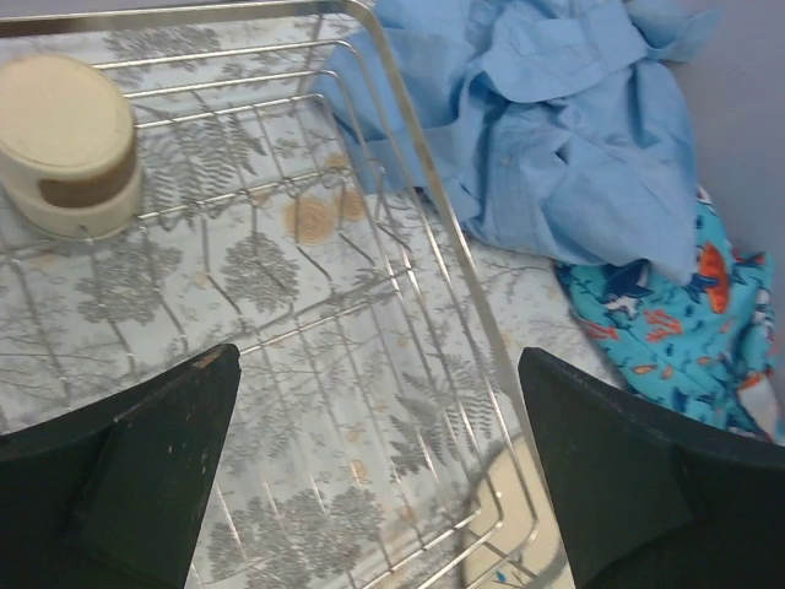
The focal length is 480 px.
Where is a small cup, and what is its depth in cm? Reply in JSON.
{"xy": [69, 165], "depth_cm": 22.7}
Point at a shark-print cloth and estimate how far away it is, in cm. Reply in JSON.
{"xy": [691, 346], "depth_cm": 48.9}
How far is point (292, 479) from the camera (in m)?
0.359
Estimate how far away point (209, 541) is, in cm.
33.0
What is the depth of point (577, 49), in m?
0.493
